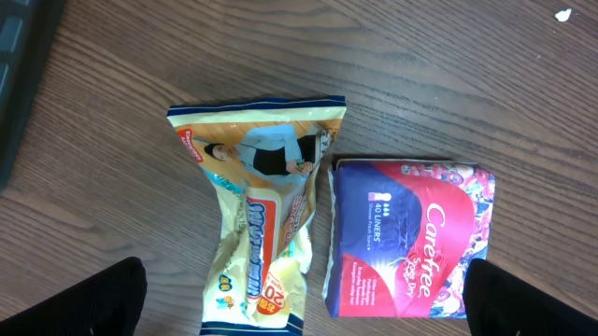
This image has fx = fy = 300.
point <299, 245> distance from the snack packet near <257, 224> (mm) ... 74
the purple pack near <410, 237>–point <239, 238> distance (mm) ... 134
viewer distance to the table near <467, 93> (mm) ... 266
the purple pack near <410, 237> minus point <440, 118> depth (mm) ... -40
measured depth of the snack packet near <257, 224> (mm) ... 212
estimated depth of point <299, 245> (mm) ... 273
